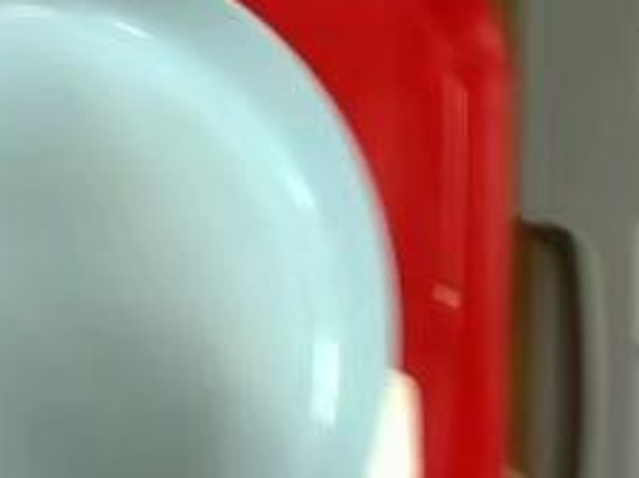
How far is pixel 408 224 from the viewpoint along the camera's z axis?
1.026 ft

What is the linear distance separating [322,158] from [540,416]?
17.5 cm

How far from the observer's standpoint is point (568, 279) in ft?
1.175

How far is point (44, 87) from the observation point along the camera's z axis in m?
0.215

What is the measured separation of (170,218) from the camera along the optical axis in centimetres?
24.1

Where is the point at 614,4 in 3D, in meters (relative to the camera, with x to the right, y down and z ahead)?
(0.109, -0.086, 0.341)

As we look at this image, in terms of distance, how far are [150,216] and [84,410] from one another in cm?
5.0

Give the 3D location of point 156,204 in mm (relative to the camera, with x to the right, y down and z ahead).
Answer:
(-40, -8, 237)

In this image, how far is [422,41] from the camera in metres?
0.319

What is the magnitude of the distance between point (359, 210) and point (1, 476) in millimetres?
117

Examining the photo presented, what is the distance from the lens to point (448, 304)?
12.91 inches

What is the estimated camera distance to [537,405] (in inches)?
14.82

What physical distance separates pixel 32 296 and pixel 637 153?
0.724ft

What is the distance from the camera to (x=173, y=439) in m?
0.242

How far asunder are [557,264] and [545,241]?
0.034ft

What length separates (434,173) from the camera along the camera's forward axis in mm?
323

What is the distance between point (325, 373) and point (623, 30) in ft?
0.569

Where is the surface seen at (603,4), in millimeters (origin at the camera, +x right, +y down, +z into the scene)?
(106, -87, 345)
